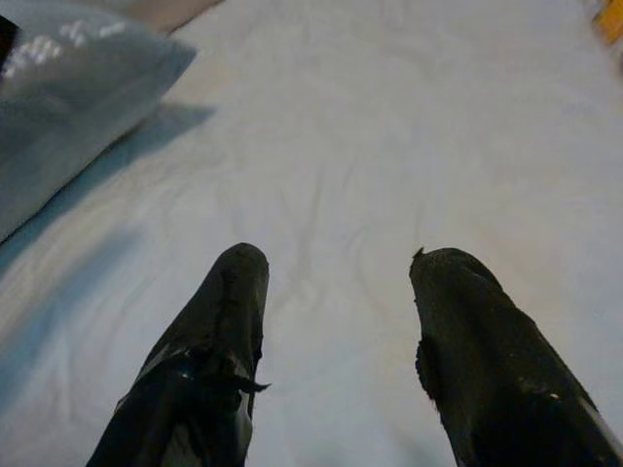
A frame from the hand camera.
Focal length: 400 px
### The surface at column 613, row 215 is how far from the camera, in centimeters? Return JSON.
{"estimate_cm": 35.1}

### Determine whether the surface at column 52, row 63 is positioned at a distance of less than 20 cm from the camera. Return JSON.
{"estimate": false}

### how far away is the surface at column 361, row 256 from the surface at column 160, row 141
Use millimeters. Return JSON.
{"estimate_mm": 303}

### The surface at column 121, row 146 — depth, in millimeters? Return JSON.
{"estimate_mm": 475}

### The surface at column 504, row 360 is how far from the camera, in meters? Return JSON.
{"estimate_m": 0.061}

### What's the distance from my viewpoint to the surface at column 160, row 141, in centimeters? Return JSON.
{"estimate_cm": 48.9}

